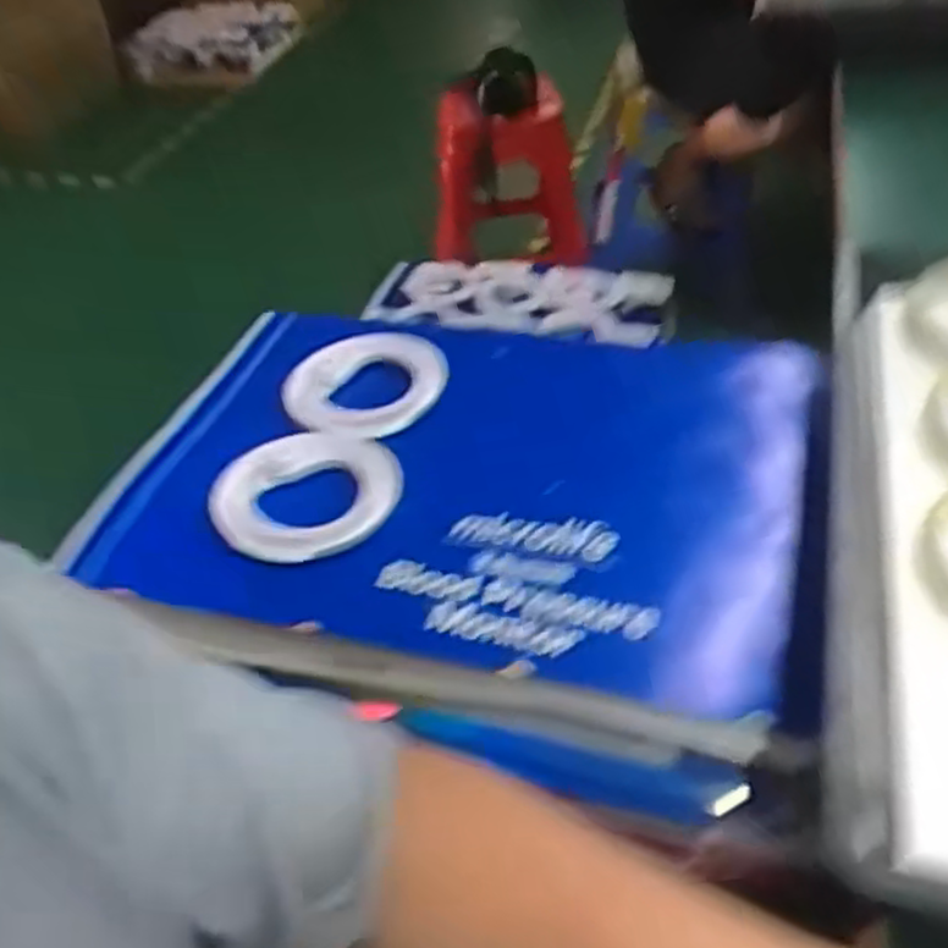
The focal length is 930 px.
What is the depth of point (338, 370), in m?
0.81
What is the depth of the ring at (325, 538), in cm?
70.8
